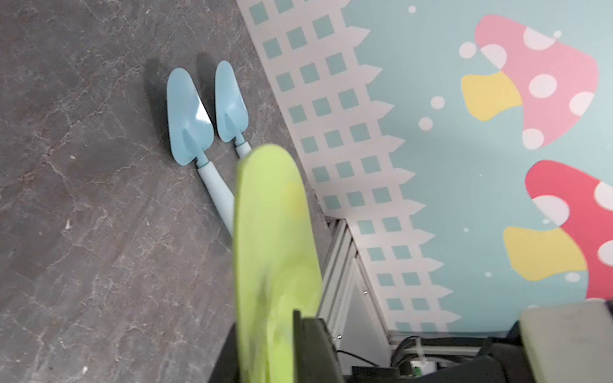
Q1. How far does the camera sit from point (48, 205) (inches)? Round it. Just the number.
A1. 10

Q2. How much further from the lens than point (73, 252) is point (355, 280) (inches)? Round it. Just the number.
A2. 19

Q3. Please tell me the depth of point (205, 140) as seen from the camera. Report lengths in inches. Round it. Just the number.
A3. 16

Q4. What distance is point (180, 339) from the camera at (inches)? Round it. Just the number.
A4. 14

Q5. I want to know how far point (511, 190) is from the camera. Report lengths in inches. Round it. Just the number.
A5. 25

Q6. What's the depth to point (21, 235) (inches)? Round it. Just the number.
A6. 9

